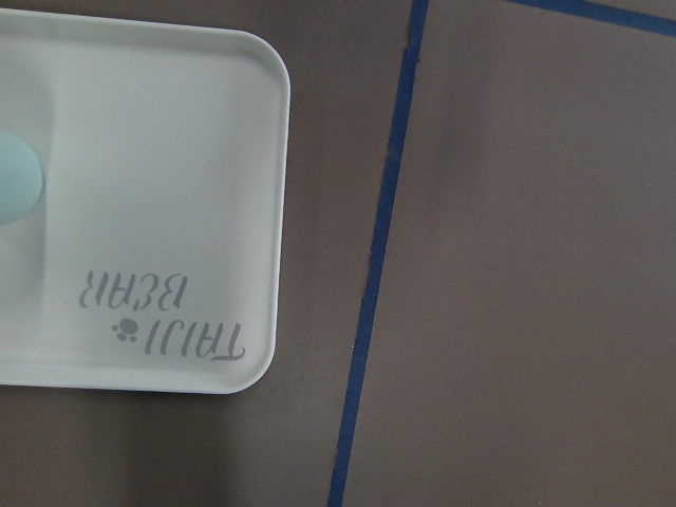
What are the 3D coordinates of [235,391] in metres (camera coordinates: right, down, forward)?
(-0.069, 0.092, 0.323)

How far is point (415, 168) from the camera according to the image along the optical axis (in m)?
0.32

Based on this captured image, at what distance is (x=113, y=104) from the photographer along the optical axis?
11.81 inches

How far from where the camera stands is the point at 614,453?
1.181 ft

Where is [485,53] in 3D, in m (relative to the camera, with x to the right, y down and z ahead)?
(0.095, -0.130, 0.318)

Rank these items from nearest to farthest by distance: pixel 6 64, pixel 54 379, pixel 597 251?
pixel 6 64, pixel 54 379, pixel 597 251

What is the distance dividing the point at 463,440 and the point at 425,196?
6.92 inches

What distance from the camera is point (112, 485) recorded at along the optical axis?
32.8 centimetres

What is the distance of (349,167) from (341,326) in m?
0.11

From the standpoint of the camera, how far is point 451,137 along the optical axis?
32.3 centimetres

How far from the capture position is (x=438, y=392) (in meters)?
0.34

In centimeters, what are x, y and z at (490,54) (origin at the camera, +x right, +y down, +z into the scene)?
(9.9, -12.9, 31.9)

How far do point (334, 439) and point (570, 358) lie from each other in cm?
17.8

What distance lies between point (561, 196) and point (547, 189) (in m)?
0.01

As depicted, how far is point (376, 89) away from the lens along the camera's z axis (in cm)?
31.5

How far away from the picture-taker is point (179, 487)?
0.33 m

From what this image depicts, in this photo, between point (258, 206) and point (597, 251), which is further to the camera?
point (597, 251)

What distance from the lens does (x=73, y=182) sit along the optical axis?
0.994 feet

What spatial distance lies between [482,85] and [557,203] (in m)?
0.10

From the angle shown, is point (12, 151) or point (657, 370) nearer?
point (12, 151)

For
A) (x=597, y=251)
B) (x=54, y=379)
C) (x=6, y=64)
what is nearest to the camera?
(x=6, y=64)

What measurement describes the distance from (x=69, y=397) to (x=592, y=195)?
37.6 cm
